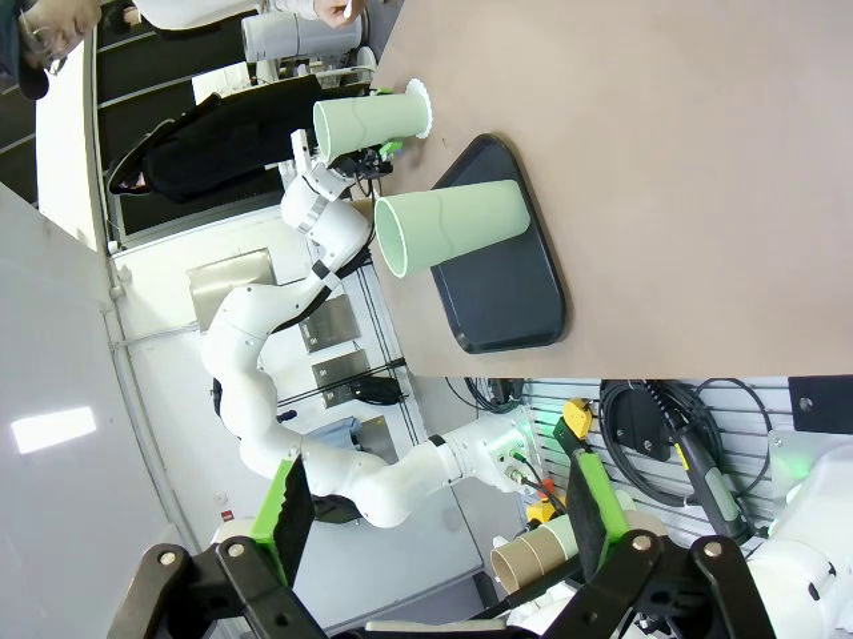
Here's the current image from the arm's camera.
Taking its longest dimension, the mint cup seen at (x=431, y=226) measures about 6.6 inches.
The mint cup seen at (x=431, y=226) has a width of 2.8 inches.
The estimated depth of the mint cup seen at (x=431, y=226) from the camera is 18.7 inches.
